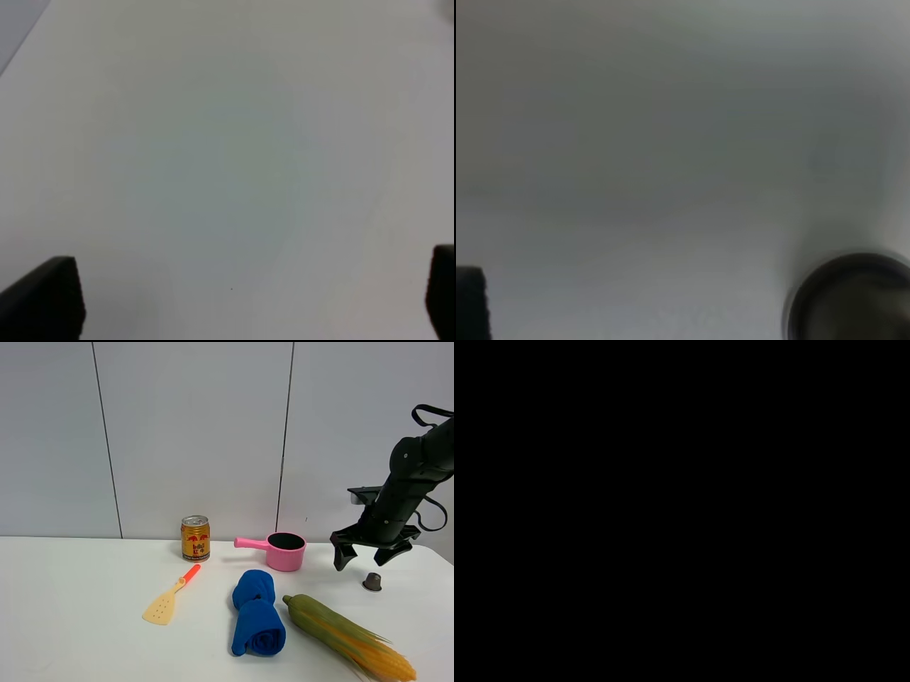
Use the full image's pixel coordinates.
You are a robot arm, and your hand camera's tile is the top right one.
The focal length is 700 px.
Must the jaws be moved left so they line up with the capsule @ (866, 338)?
no
